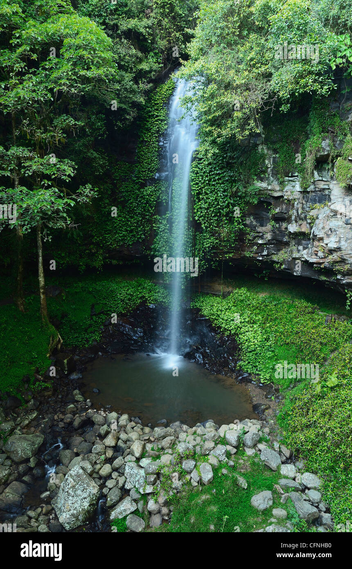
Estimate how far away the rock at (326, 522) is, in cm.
505.9
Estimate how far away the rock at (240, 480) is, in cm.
568.8
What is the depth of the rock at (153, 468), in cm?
598.8
